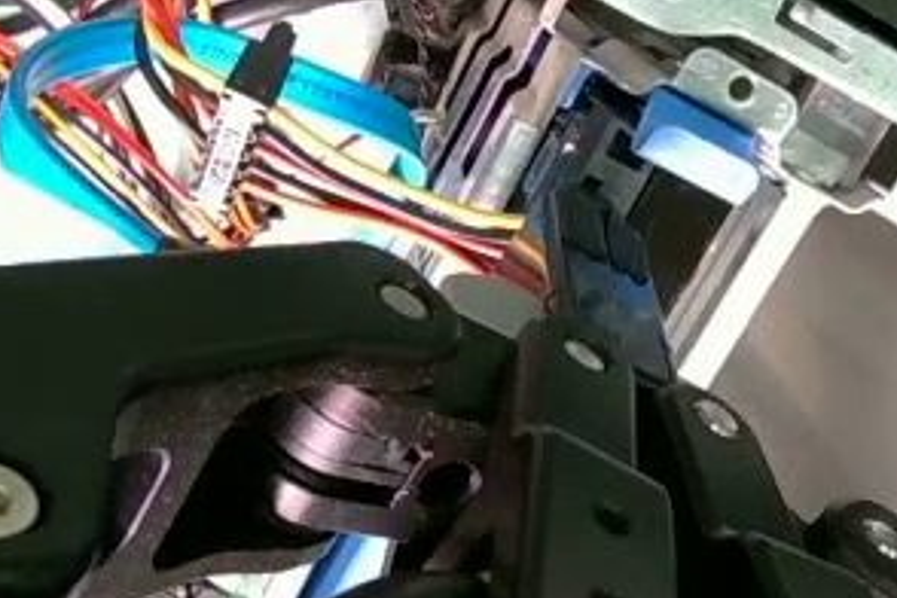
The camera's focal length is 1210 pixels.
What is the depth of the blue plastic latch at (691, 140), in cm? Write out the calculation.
Physical size ≈ 1.7 cm
Endpoints: (642, 116), (757, 174)
Size in the image = √((757 − 642)² + (174 − 116)²) = 129 px
Depth = focal length × physical size ÷ size in the image = 1210 × 1.7 ÷ 129 = 15.9 cm
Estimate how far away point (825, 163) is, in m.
0.169
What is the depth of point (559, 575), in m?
0.085
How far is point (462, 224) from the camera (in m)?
0.162
